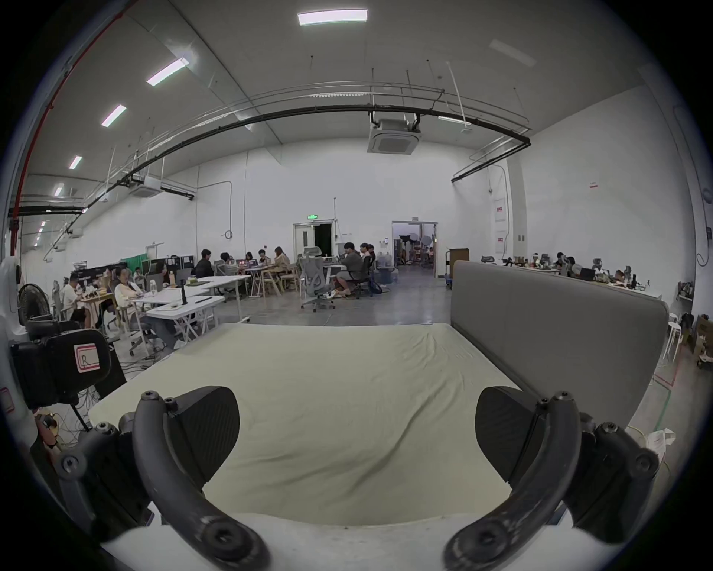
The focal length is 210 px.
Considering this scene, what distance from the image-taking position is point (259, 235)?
23.584 ft

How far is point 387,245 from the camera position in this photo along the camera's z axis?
7356mm

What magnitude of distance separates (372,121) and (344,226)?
4196mm

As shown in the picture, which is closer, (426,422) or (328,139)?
(426,422)

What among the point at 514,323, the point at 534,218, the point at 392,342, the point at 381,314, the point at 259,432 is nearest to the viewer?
the point at 259,432

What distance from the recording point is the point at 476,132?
5.162 meters

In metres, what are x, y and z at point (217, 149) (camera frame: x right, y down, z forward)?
(-5.344, -5.199, 5.832)

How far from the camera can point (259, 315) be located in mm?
3579

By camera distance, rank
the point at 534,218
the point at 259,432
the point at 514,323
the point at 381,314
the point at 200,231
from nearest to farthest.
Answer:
the point at 259,432, the point at 514,323, the point at 381,314, the point at 534,218, the point at 200,231

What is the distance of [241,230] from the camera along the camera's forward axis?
7.126 meters

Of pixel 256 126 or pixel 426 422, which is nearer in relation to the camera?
pixel 426 422

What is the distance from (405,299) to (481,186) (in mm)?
6199

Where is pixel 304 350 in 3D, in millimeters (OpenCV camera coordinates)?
(-321, 398, 1236)

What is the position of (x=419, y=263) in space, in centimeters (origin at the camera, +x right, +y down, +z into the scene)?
(254.5, -87.9, 820.4)

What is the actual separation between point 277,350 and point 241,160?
8688 millimetres

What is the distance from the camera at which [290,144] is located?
6.612 metres

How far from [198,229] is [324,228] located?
217.70 inches

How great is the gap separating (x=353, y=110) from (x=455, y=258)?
4.399m

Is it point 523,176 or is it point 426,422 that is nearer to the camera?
point 426,422

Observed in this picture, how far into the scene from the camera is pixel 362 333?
4.943 ft

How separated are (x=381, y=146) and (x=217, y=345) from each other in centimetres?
450.3

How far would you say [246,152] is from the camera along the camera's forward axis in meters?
6.596

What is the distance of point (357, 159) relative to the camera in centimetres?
680.3
